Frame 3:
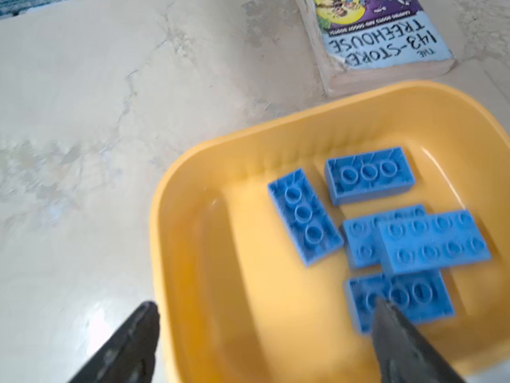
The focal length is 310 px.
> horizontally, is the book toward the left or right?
right
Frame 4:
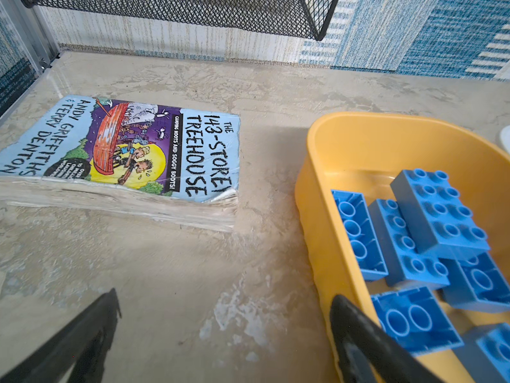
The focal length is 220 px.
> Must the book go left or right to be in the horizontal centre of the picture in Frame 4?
right
